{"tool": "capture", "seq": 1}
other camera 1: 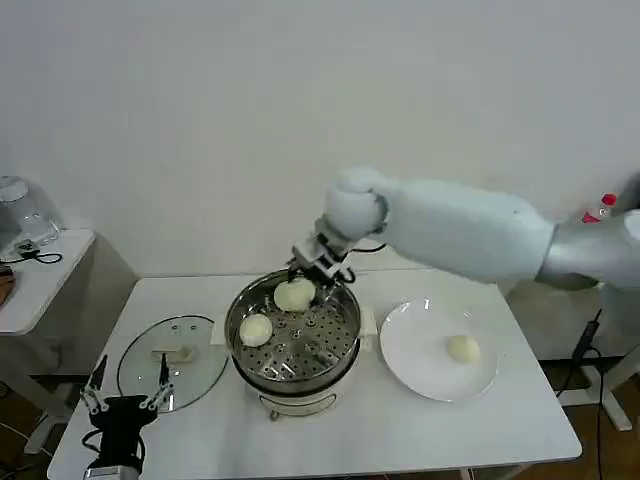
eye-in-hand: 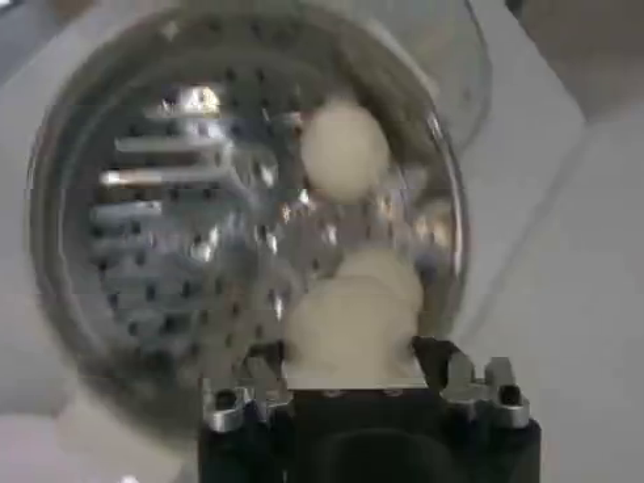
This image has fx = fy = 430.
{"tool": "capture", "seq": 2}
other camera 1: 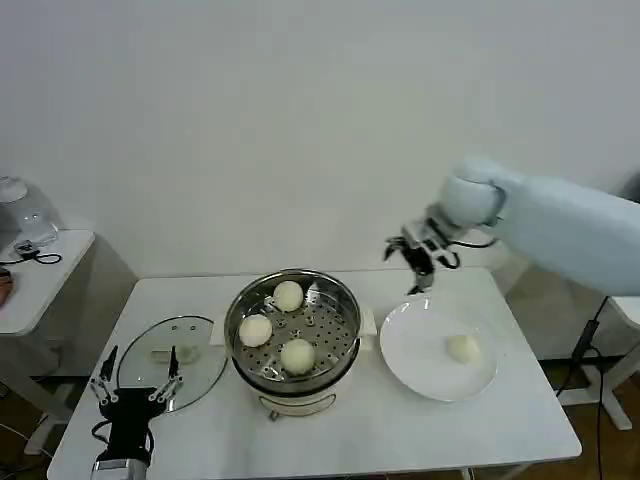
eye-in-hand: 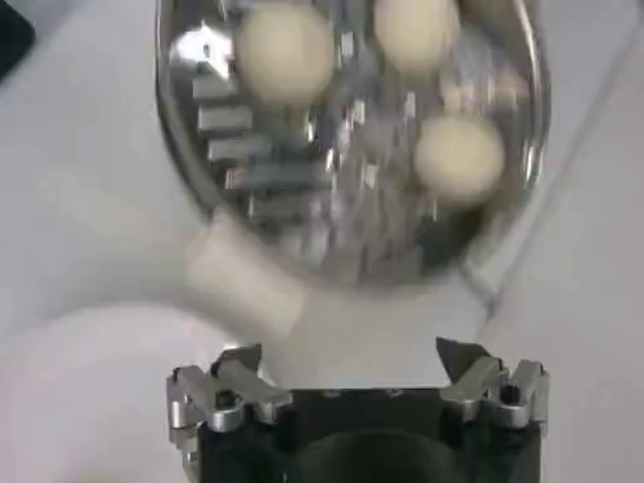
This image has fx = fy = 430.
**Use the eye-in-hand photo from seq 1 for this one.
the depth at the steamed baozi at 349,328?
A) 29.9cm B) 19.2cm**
B)

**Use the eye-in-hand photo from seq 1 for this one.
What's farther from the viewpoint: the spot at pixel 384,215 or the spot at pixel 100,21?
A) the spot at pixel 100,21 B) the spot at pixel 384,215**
A)

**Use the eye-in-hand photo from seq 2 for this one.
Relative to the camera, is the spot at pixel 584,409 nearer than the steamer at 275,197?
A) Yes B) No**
B)

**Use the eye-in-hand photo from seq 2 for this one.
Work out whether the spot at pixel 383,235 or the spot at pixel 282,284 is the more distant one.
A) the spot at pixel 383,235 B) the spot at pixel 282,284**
A)

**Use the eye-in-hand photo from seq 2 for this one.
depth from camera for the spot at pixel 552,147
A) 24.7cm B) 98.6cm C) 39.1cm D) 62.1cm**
D)

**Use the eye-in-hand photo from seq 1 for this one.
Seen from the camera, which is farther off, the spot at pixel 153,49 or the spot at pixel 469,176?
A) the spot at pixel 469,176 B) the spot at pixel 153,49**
A)

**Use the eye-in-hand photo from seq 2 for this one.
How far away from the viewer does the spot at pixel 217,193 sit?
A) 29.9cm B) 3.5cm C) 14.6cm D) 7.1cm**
A)

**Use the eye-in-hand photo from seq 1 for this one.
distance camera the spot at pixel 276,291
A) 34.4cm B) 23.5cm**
A)

